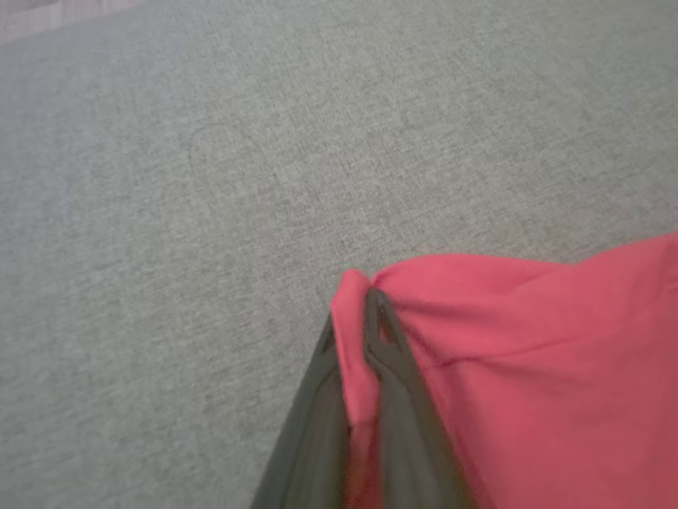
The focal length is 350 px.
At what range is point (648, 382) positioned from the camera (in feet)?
0.261

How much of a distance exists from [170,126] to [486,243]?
12.2 cm

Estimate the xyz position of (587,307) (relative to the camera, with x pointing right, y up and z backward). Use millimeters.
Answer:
(64, -14, -84)

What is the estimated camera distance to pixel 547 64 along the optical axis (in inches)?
5.17

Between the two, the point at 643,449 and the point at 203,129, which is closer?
the point at 643,449

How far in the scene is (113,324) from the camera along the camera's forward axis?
10.4cm

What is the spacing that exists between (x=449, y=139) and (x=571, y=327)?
0.238 feet

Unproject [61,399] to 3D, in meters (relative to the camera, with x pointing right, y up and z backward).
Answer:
(-0.077, -0.040, -0.098)

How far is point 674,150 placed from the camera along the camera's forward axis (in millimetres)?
113

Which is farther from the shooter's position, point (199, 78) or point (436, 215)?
point (199, 78)

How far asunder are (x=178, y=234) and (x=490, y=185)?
104 mm

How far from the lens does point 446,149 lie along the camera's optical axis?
0.118m

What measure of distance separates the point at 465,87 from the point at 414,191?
53mm

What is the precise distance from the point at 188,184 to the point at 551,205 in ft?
0.402

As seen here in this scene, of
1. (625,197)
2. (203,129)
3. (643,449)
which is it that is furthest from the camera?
(203,129)

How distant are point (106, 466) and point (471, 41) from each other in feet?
0.633

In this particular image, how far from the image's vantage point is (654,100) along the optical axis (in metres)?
0.122

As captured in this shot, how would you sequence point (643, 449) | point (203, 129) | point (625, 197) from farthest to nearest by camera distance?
point (203, 129)
point (625, 197)
point (643, 449)

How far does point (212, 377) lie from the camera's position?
96 millimetres

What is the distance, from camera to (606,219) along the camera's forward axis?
0.105 meters

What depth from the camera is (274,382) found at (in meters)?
0.095

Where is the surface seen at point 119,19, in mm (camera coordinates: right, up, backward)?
(-109, 116, -167)
